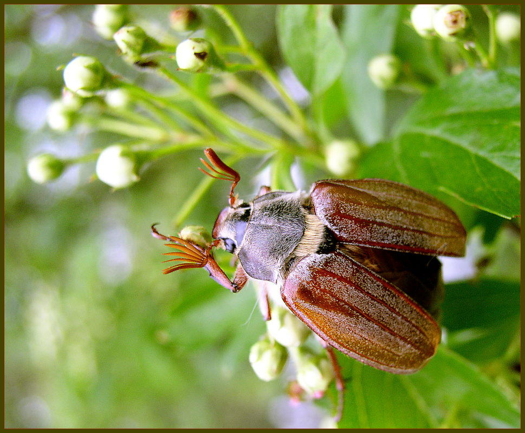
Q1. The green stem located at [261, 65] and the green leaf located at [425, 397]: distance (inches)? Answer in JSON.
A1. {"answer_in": 1.8}

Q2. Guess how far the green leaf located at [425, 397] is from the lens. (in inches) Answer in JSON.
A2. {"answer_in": 3.3}

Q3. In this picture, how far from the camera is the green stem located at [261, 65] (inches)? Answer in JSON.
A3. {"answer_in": 3.3}

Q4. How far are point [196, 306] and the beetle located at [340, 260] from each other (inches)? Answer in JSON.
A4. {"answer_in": 1.4}

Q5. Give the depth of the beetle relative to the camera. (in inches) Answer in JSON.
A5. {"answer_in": 2.8}

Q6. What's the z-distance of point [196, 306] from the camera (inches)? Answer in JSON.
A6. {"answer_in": 4.0}

